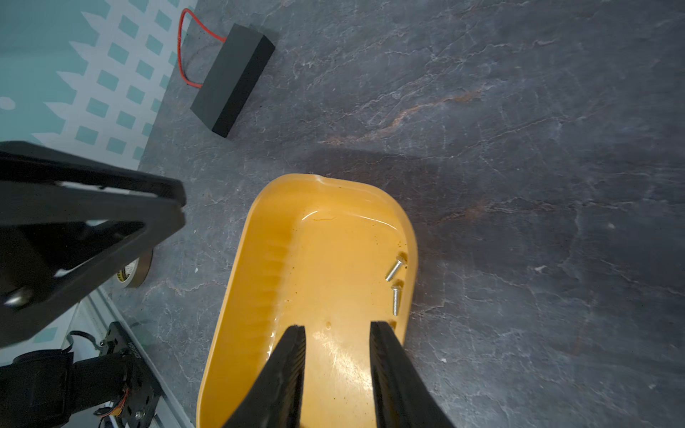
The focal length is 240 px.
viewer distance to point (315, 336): 24.5 cm
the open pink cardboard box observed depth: no open pink cardboard box visible
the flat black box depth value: 38.2 cm
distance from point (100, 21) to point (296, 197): 62.8 cm
